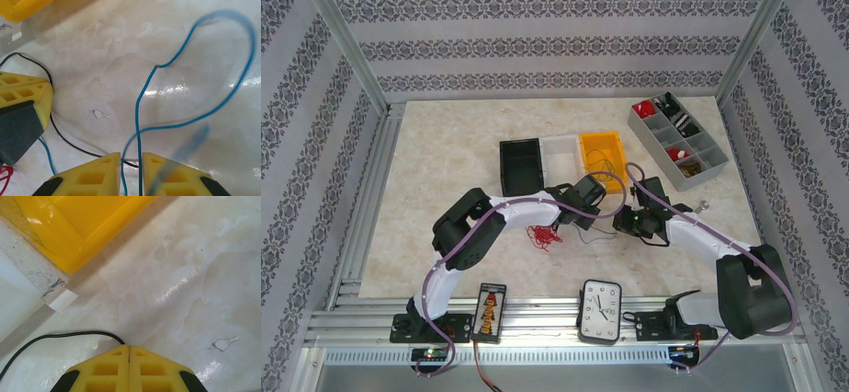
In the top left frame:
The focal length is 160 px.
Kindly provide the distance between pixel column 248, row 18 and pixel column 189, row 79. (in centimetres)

~4.5 centimetres.

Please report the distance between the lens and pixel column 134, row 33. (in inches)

~4.5 inches.

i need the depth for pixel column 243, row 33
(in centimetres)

~8.9 centimetres.

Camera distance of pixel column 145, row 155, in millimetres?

~84 millimetres.

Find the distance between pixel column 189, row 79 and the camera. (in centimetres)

~10.3 centimetres.

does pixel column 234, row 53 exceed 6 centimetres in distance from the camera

Yep.

